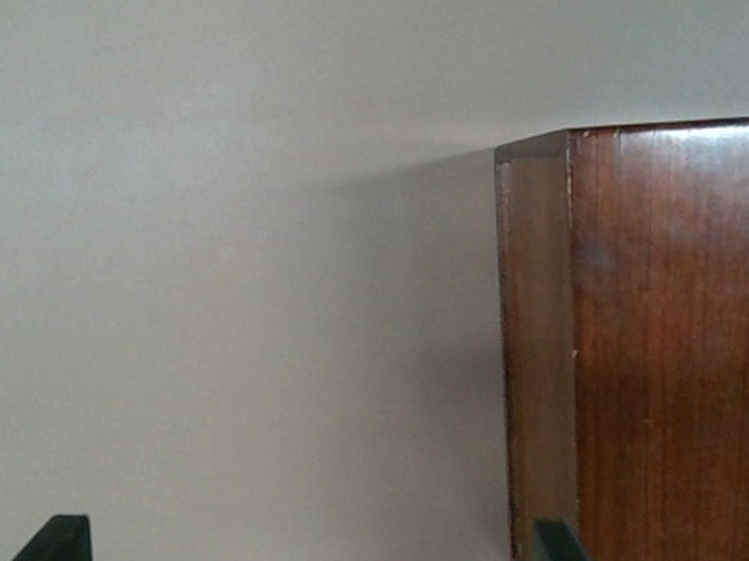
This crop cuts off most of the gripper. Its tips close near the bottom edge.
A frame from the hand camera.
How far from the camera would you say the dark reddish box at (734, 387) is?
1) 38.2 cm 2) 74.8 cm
1)
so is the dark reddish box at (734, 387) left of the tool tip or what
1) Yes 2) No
2)
